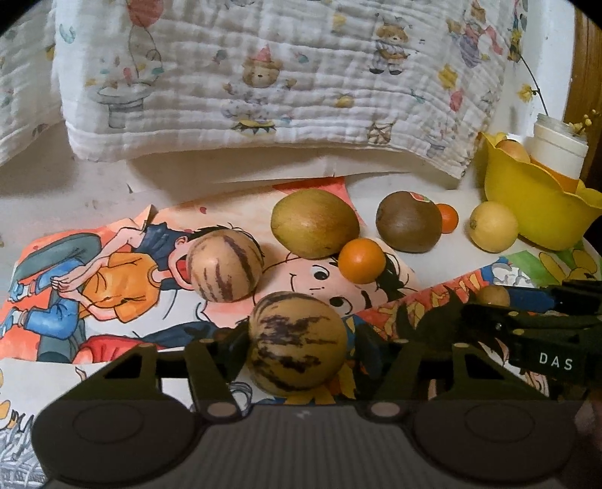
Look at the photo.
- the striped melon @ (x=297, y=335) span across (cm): 4.4
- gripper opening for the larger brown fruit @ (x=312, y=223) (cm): 5.8
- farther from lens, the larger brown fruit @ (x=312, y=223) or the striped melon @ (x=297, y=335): larger brown fruit
